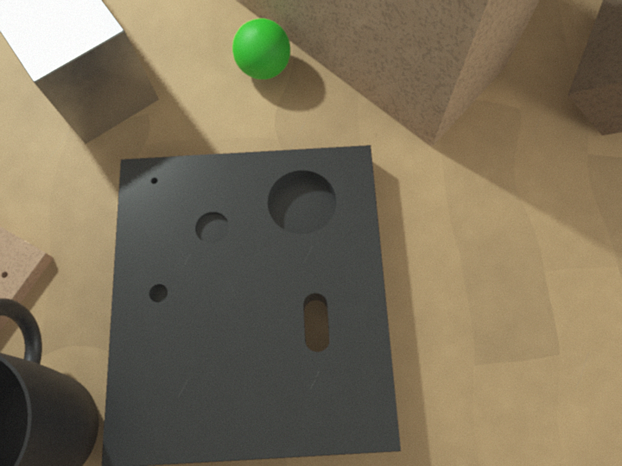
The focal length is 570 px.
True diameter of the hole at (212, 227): 2 cm
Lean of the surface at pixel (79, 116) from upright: 0 deg
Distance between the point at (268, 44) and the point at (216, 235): 14 cm
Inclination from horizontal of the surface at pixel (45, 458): 89 deg
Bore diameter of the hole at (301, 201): 5 cm
